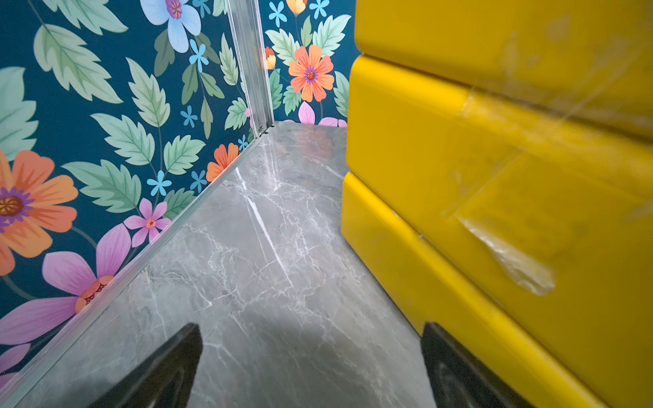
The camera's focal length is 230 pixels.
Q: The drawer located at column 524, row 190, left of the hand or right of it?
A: right
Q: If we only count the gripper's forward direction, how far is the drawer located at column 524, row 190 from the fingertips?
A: 10 millimeters
